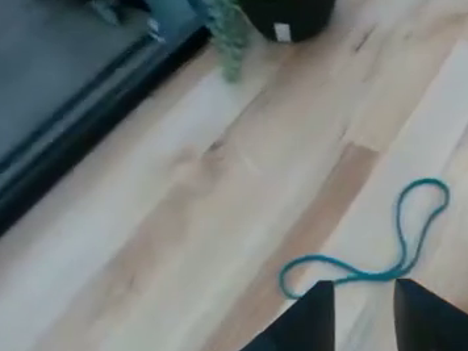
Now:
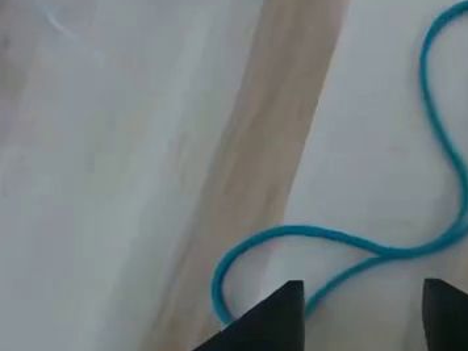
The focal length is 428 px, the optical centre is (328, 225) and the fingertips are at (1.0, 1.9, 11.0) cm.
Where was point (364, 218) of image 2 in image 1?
[355, 258]
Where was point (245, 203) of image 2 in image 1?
[303, 242]
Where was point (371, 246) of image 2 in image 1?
[355, 270]
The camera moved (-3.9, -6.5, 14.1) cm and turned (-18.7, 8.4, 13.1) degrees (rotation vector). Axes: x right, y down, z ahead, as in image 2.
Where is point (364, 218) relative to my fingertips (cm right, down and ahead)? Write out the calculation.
Match in image 1: (355, 258)
Lens distortion: small
Corrected for the turn = (355, 258) rotated by (18.7, -8.4, -13.1) degrees = (283, 117)
Disparity in y = 117 - 218 = -101 px
Pixels from centre = 117 - 225 = -108 px
Depth = (focal length * move down - pixels from centre * move ahead) / disparity = (428 * (-6.5) - (-108) * 14.1) / (-101) = (-2782 - (-1522.8)) / (-101) = -1259.2 / (-101) = 12.5 cm
Right of the camera = (x - centre x) * depth / focal length = (364 - 328) * 12.5 / 428 = 1.1 cm
Down from the camera = (y - centre y) * depth / focal length = (218 - 225) * 12.5 / 428 = -0.2 cm
From the fingertips = (right, down, depth) - fingertips = (1.1, -0.2, 12.5) - (1.0, 1.9, 11.0) = (0.1, -2.1, 1.5) cm
Between the fingers? no
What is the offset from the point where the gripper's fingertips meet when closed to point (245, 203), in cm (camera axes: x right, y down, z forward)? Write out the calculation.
Match in image 1: (303, 242)
Lens distortion: small
Corrected for the turn = (303, 242) rotated by (18.7, -8.4, -13.1) degrees = (225, 112)
Disparity in y = 112 - 203 = -91 px
Pixels from centre = 112 - 225 = -113 px
Depth = (focal length * move down - pixels from centre * move ahead) / disparity = (428 * (-6.5) - (-113) * 14.1) / (-91) = (-2782 - (-1593.3)) / (-91) = -1188.7 / (-91) = 13.1 cm
Right of the camera = (x - centre x) * depth / focal length = (245 - 328) * 13.1 / 428 = -2.5 cm
Down from the camera = (y - centre y) * depth / focal length = (203 - 225) * 13.1 / 428 = -0.7 cm
From the fingertips = (right, down, depth) - fingertips = (-2.5, -0.7, 13.1) - (1.0, 1.9, 11.0) = (-3.5, -2.6, 2.1) cm
Between the fingers? no
